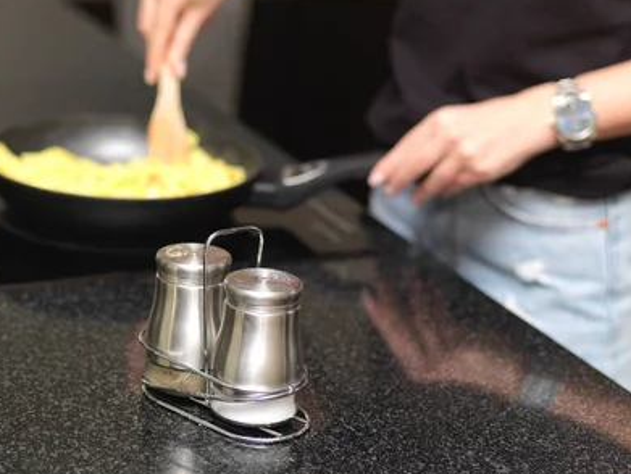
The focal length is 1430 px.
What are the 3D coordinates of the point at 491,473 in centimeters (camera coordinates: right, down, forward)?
(12, 17, 101)

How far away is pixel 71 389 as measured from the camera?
1101 mm

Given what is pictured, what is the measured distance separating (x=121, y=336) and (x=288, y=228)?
13.7 inches

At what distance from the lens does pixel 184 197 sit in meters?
1.34

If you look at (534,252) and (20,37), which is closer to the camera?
(534,252)

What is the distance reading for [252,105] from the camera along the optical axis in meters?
2.92

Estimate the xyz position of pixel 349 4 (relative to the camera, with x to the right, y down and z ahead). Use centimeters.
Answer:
(7, -46, 280)

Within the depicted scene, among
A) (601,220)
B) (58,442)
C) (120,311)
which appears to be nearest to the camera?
(58,442)

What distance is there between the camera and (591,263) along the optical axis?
1.50 metres

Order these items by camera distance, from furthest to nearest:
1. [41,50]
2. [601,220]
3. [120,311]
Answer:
[41,50]
[601,220]
[120,311]

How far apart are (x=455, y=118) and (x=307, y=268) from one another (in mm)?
206

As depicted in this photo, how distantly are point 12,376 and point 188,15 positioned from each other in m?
0.56

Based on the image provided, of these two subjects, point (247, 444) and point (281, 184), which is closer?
point (247, 444)

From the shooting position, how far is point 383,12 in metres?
2.81

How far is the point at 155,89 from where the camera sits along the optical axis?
1937 millimetres

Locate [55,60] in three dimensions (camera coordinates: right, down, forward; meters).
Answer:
(-0.37, -0.25, 2.06)

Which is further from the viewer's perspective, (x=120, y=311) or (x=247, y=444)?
(x=120, y=311)

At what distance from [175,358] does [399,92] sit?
632 millimetres

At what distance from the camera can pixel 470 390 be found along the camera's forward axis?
3.77 feet

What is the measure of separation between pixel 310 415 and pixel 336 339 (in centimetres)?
16

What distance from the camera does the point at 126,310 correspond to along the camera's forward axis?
1273 mm

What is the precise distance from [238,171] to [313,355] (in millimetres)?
355

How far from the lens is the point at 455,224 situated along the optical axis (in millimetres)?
1566
